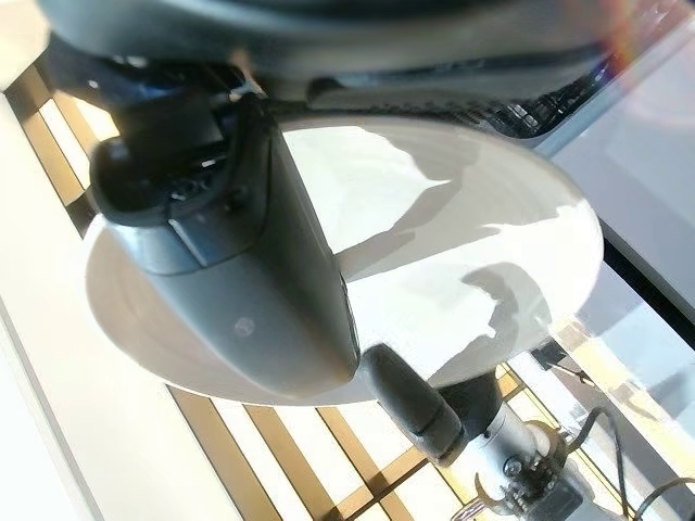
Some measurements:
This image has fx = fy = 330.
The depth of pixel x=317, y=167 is 3.8 in.
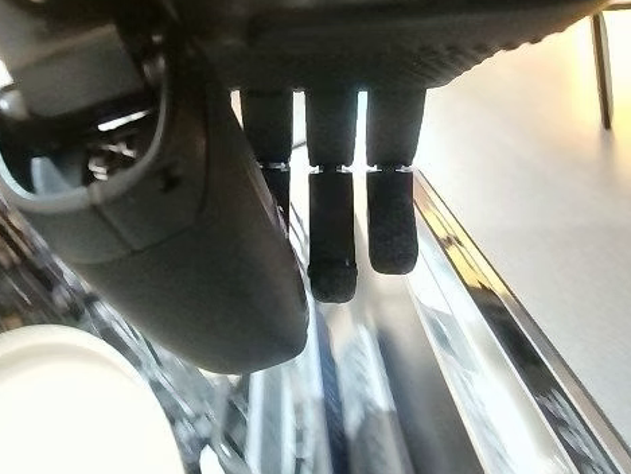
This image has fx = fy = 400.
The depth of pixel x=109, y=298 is 2.6 in.
